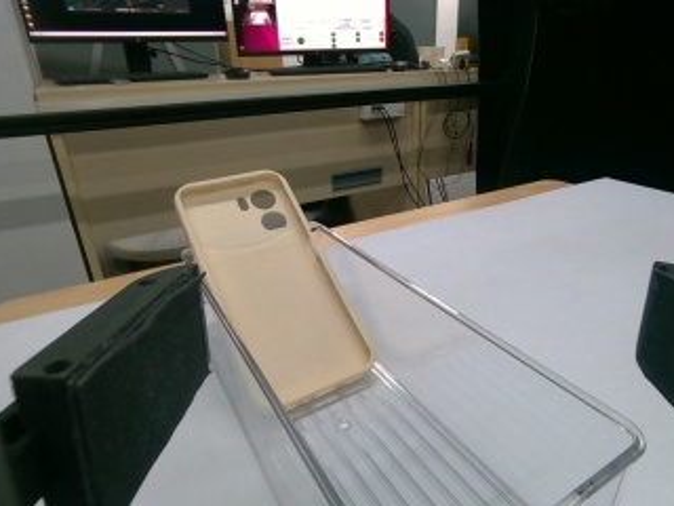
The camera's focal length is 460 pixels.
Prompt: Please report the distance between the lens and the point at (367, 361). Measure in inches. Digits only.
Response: 11.1

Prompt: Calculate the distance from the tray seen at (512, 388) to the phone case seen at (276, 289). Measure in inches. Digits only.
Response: 6.4

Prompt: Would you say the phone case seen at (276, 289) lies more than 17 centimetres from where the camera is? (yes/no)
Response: yes

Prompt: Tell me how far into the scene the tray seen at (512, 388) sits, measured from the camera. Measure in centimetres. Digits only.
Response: 18.9

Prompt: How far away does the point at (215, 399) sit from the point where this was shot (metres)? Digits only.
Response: 0.286

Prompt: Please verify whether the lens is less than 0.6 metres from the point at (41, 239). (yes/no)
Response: no

